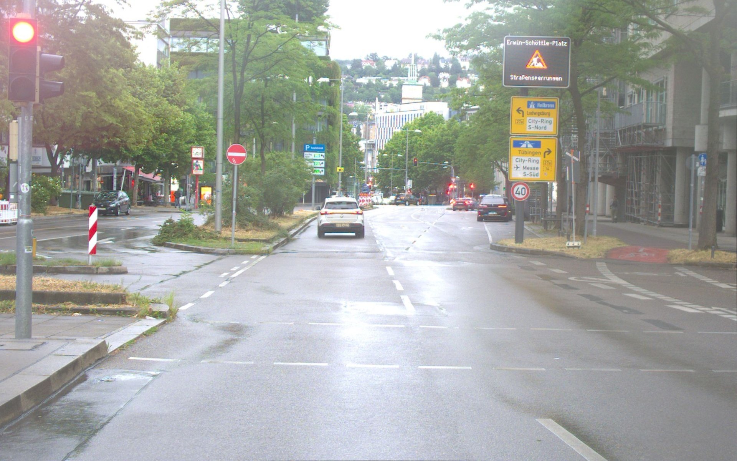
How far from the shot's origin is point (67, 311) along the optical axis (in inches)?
655

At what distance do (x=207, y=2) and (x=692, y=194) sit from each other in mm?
30190

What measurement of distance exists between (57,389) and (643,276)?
21819mm

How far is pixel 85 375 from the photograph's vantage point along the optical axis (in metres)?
11.2

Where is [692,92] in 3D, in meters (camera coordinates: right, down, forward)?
(16.30, -6.61, 65.72)

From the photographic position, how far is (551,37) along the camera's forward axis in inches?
1617

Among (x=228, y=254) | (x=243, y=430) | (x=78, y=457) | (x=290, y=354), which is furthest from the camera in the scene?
(x=228, y=254)

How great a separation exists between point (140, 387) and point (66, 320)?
534 cm

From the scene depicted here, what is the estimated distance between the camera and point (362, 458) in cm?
804

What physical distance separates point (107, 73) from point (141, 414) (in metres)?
63.8

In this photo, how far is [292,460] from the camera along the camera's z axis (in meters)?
7.94

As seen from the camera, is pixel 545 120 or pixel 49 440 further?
pixel 545 120

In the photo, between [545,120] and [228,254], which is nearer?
[228,254]

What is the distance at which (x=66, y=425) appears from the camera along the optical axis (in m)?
9.13

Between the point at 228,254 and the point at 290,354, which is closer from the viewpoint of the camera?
the point at 290,354

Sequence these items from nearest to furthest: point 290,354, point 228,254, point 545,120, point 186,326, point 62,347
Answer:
point 62,347 → point 290,354 → point 186,326 → point 228,254 → point 545,120

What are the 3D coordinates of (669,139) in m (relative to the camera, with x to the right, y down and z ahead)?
(16.11, -4.53, 69.79)

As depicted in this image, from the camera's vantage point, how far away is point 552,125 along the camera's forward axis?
41647mm

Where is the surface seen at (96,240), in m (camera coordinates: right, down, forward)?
(-5.59, 0.30, 27.34)

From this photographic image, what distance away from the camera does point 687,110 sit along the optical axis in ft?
216

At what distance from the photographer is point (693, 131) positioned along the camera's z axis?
6588 cm

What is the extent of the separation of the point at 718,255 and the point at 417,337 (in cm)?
2118

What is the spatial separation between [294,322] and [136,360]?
4489 millimetres
